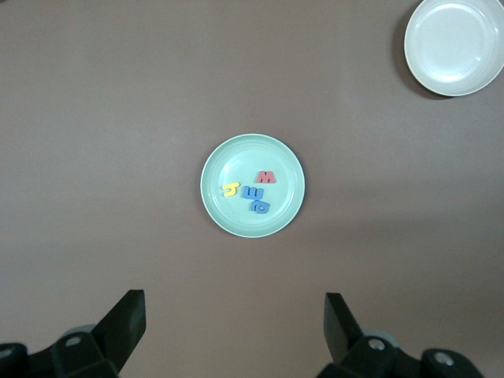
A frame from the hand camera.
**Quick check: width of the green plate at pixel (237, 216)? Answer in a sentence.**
Side to side, the width of the green plate at pixel (237, 216) is about 20.1 centimeters.

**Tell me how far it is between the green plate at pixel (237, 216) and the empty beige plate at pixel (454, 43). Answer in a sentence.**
The segment joining the green plate at pixel (237, 216) and the empty beige plate at pixel (454, 43) has a length of 53.6 centimeters.

